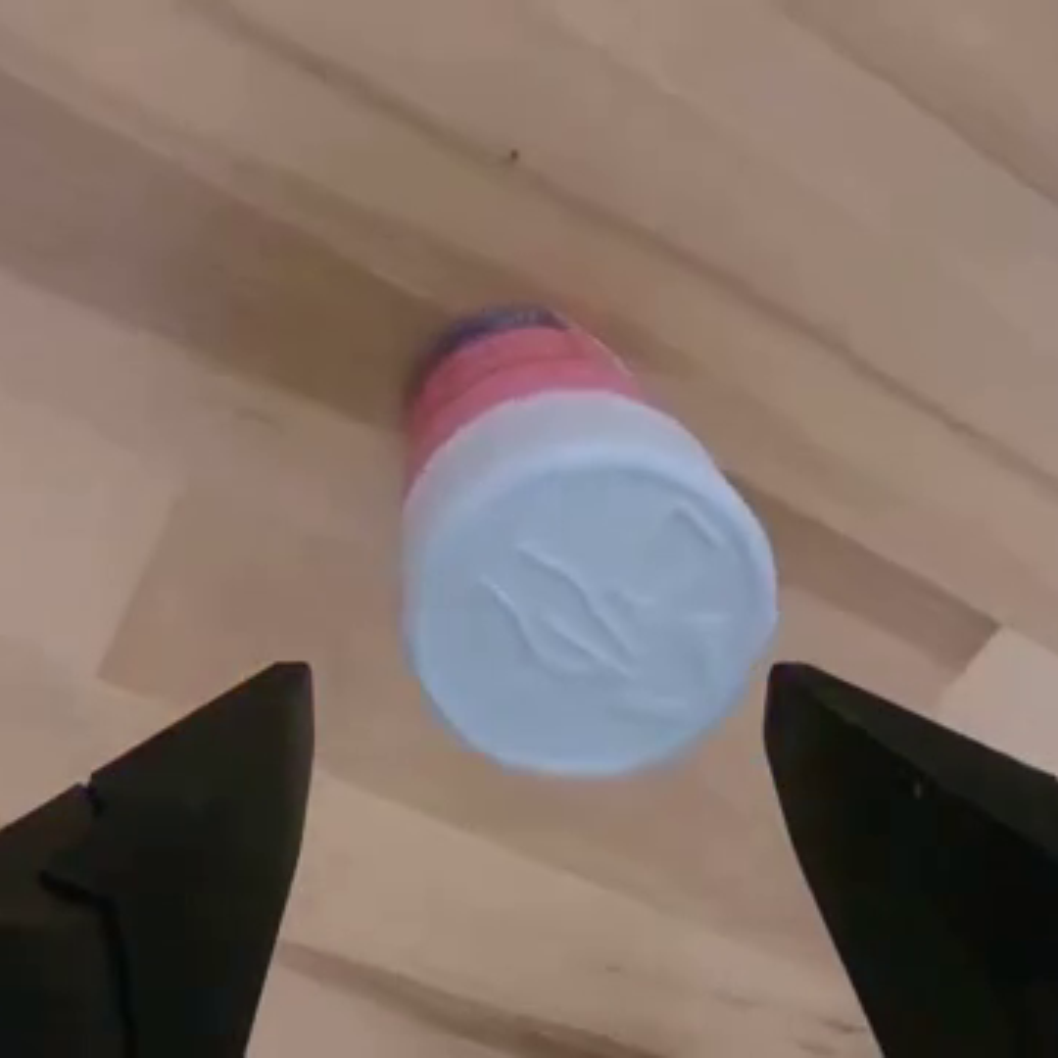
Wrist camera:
Q: Can you estimate how wide the white cap seen at (589, 559) actually is?
A: Roughly 37 millimetres.
Q: how far away is the white cap seen at (589, 559) from the camera in this shot
A: Roughly 94 millimetres.
